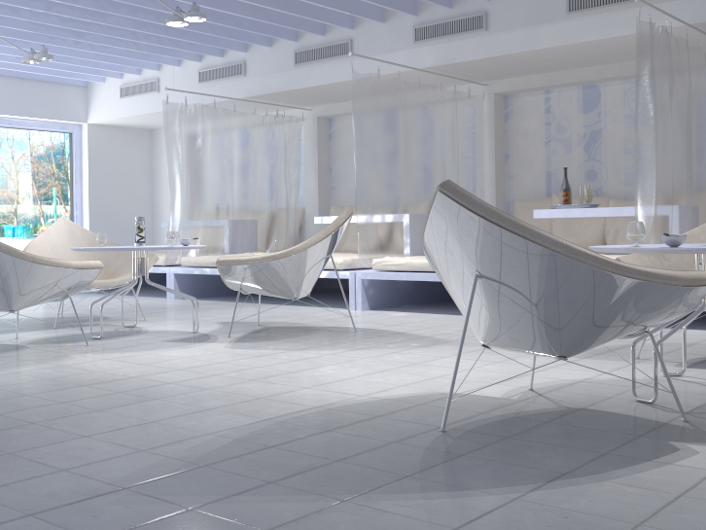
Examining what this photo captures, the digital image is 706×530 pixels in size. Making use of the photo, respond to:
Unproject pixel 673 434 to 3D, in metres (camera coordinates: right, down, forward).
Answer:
(0.93, 0.49, 2.58)

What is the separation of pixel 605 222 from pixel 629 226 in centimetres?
439

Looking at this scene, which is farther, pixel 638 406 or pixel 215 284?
pixel 215 284

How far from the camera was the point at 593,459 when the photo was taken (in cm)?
230

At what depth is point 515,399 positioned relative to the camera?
312cm

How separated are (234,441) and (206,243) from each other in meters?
5.97

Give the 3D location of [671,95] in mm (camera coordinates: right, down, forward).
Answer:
(1999, -1065, 5467)

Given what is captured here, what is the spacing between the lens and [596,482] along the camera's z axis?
6.87 ft

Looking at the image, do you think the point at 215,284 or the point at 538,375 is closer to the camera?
the point at 538,375

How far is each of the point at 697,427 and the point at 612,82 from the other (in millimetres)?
5482

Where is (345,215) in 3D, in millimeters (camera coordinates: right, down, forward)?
(-45, -298, 5159)

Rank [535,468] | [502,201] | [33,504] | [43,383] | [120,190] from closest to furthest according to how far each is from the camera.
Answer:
[33,504] < [535,468] < [43,383] < [502,201] < [120,190]

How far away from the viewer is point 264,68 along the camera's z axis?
855 cm

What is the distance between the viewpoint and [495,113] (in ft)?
26.6

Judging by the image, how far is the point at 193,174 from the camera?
8203mm

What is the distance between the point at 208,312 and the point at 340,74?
270cm

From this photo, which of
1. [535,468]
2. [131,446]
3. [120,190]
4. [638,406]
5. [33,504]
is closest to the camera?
[33,504]

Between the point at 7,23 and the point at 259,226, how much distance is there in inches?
121

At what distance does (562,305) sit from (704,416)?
0.67 m

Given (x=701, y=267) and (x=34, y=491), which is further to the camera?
(x=701, y=267)

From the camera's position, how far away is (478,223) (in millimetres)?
2558

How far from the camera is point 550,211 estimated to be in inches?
254

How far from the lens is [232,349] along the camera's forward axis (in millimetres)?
4501
